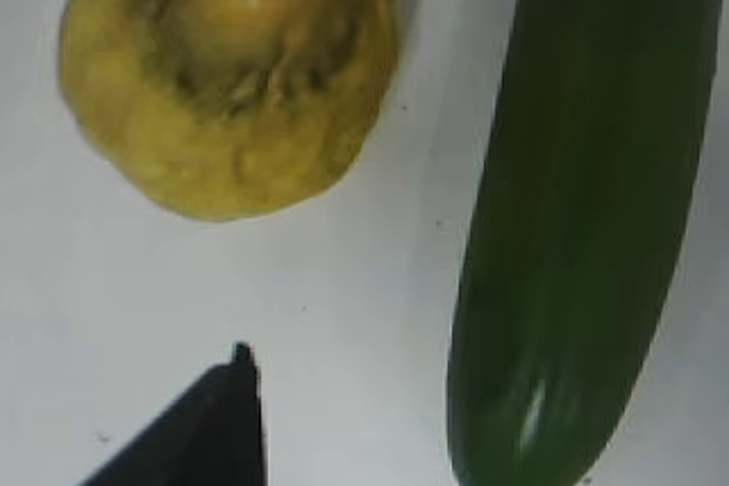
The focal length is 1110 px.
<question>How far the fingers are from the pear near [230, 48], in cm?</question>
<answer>11.0 cm, roughly.</answer>
